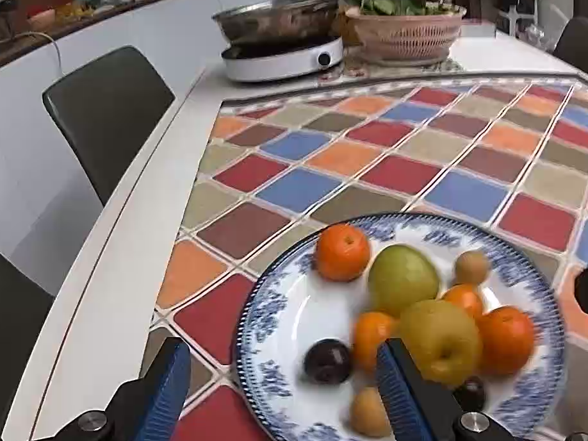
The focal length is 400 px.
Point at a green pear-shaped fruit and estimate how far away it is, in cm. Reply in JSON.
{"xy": [403, 277], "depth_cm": 22.7}
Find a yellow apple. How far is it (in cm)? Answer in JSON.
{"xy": [441, 338], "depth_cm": 18.2}
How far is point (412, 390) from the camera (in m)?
0.087
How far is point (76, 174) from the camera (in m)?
1.098
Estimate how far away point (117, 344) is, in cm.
28.2
